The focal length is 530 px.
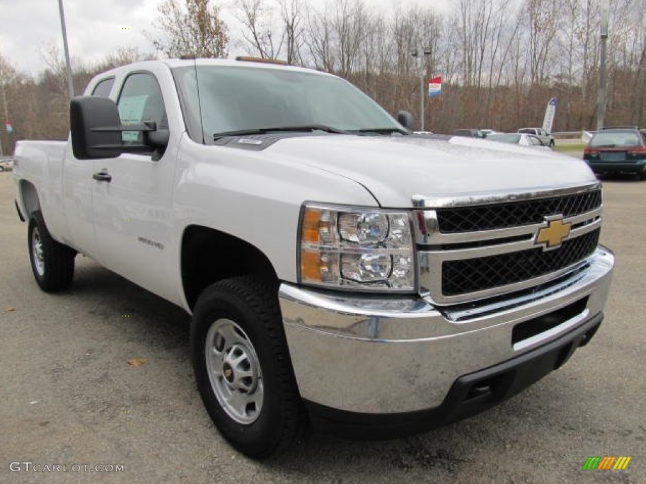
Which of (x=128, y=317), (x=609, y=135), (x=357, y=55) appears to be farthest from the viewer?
(x=357, y=55)

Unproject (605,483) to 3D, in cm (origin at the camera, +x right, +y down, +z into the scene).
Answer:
(126, 108, 238)

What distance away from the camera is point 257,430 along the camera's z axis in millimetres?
2422

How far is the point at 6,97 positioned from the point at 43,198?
66733 millimetres

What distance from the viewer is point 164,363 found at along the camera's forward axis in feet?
12.1

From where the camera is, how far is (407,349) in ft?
6.23

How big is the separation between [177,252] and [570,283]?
1990 millimetres

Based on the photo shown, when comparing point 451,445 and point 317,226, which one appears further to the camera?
point 451,445

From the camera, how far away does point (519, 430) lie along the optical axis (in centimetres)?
281

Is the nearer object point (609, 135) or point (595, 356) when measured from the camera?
point (595, 356)

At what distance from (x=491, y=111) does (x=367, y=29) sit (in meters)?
15.5

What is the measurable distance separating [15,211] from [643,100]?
51345 millimetres

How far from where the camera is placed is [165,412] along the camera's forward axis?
9.88ft

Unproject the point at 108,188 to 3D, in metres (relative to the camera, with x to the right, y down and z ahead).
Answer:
(-1.44, -0.36, 3.58)

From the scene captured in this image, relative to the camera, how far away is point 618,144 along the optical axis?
15.7 metres

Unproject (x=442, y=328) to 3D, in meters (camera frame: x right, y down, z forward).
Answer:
(0.43, 0.32, 1.94)

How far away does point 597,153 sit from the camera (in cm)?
1596

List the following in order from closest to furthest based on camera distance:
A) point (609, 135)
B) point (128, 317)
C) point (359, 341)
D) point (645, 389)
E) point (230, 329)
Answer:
point (359, 341) < point (230, 329) < point (645, 389) < point (128, 317) < point (609, 135)

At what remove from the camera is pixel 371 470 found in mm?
2486

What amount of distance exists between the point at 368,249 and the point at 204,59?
2.25m

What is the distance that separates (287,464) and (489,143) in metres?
2.07

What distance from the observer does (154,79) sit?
3.42 metres
